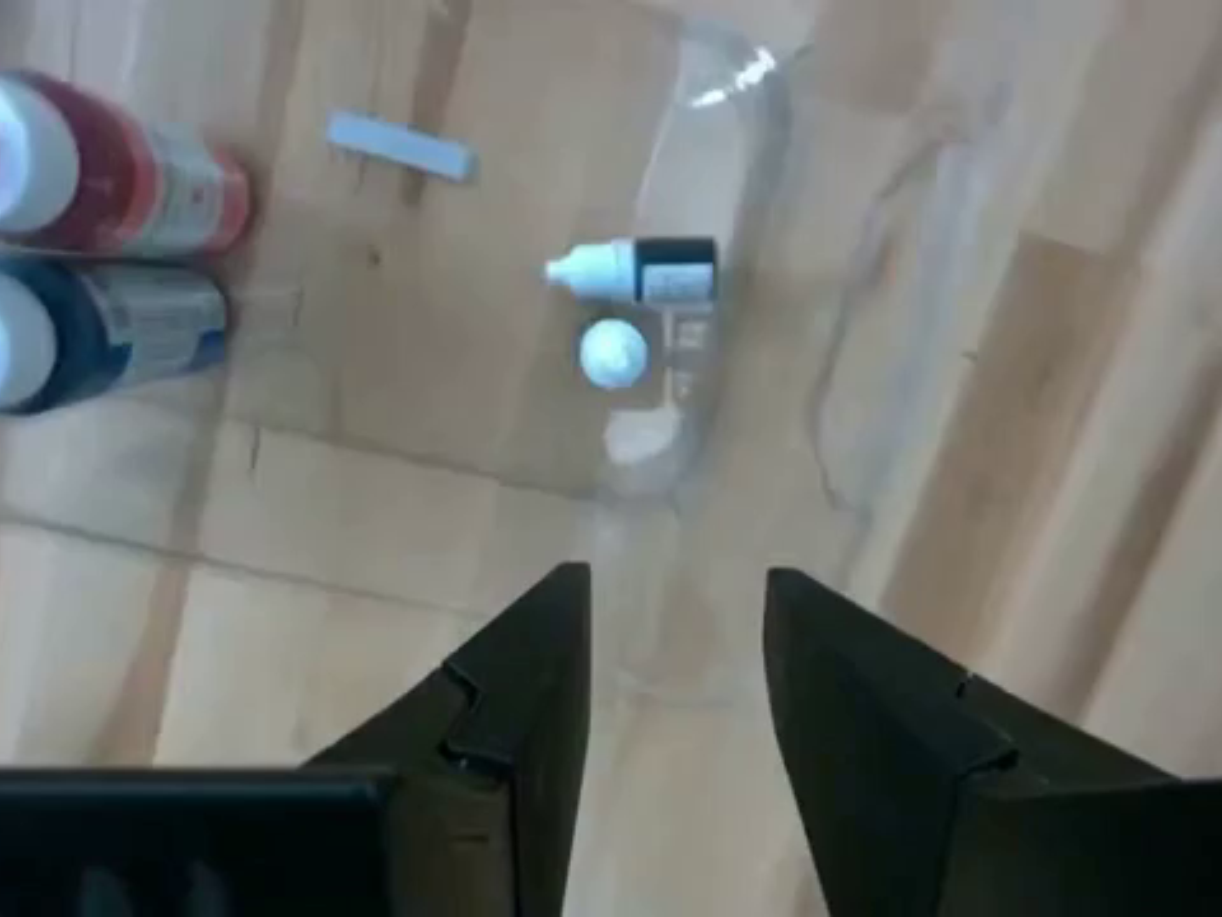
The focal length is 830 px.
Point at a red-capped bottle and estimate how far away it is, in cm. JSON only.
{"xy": [8, 154], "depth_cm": 14.8}
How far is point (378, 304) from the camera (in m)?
0.252
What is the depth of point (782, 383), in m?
0.264
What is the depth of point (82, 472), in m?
0.260
